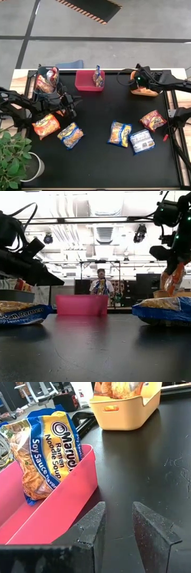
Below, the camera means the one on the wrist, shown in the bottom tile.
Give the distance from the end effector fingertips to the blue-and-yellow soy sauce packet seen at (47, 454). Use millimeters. about 180mm
